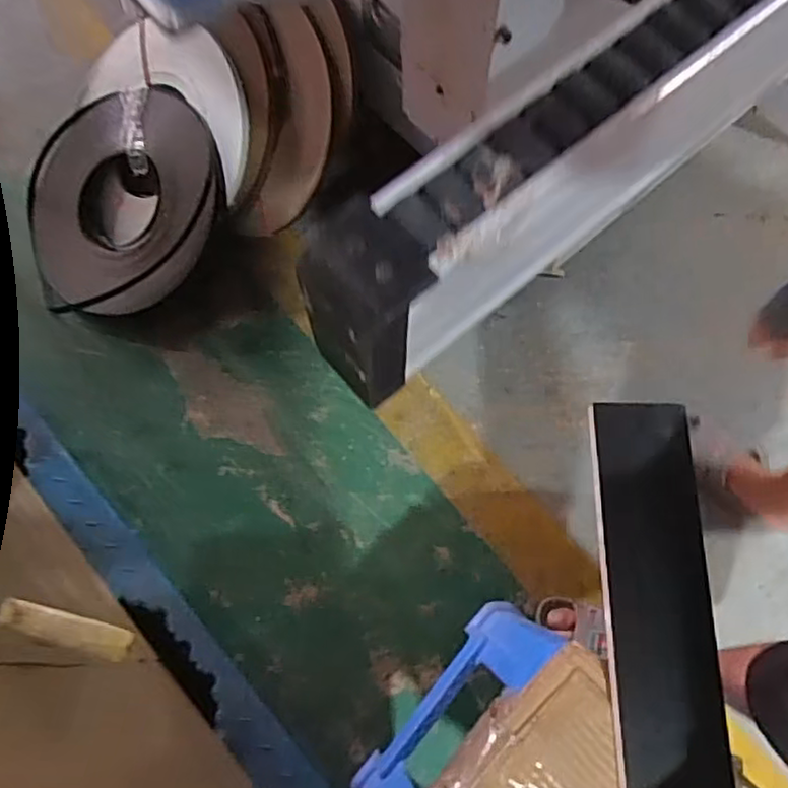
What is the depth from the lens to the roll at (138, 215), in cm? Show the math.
Edge pixels: (130, 93), (129, 314)
Real size parallel to the image plane ≈ 38.4 cm
Size in pixels = sqrt((130 - 129)^2 + (314 - 93)^2) = 221 px
Focal length ≈ 680 px
Depth = focal length * real size / size in pixels = 680 * 38.4 / 221 = 118.2 cm
